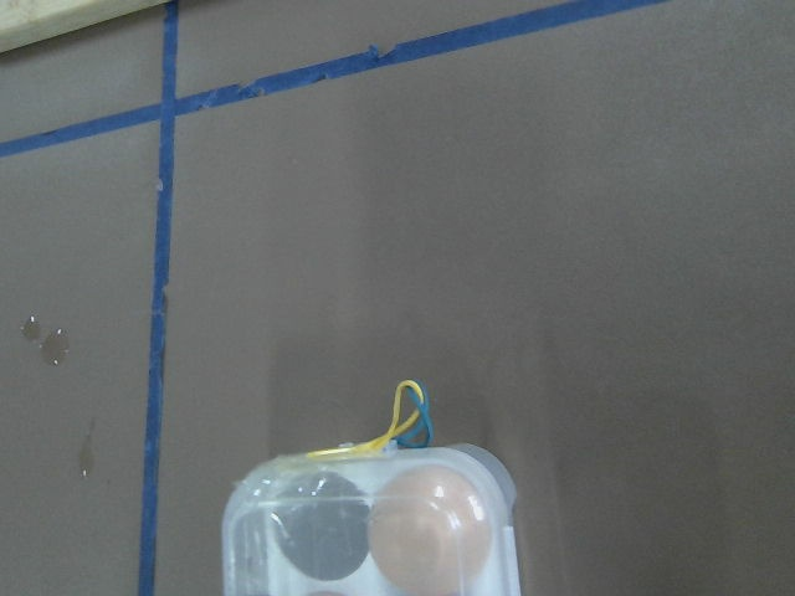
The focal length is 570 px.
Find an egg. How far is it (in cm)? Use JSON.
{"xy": [429, 533], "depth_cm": 18.5}
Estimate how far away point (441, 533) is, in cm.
18.5
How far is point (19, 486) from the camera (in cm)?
33.5
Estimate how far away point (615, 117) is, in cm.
24.1
